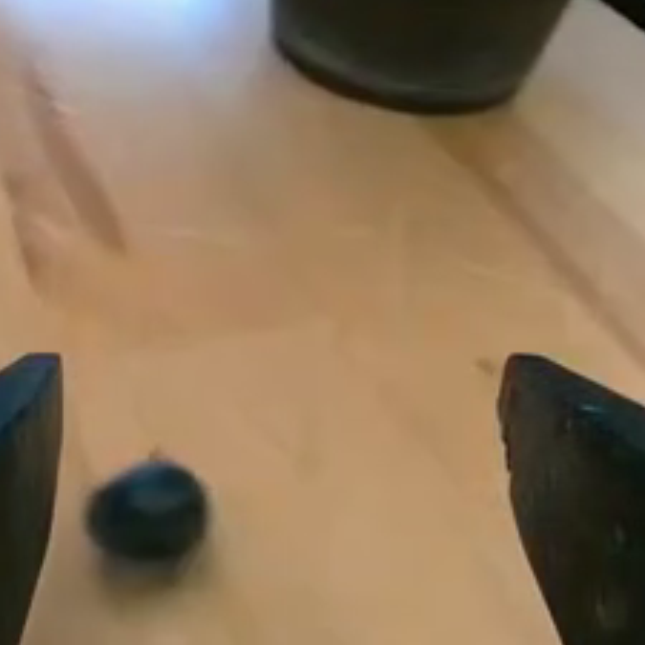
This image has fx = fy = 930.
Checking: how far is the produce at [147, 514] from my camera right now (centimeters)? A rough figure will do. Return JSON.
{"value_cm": 12}
